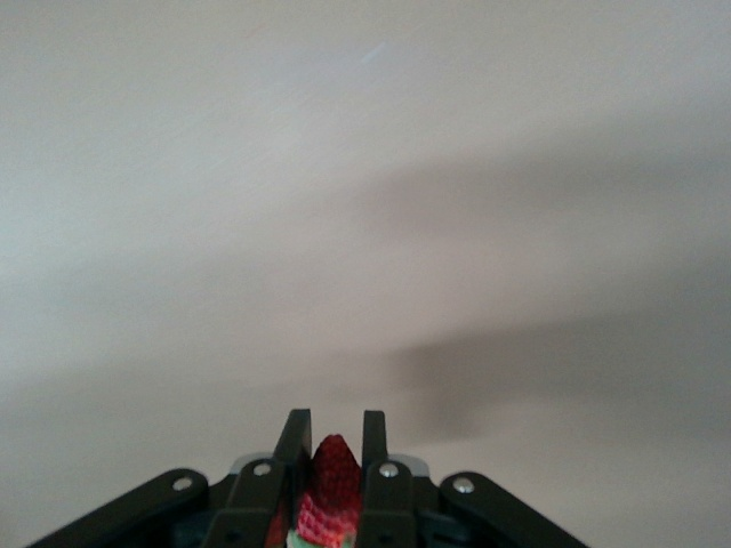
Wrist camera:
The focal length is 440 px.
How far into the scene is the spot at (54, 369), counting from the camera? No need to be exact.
0.25 m
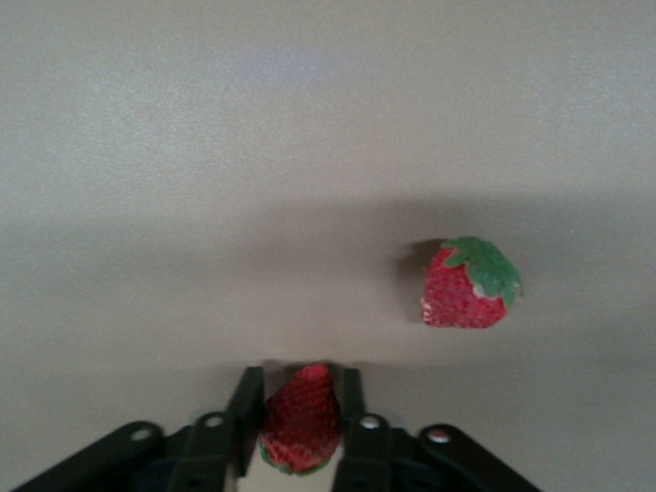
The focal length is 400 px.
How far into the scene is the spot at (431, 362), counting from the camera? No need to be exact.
0.16 m
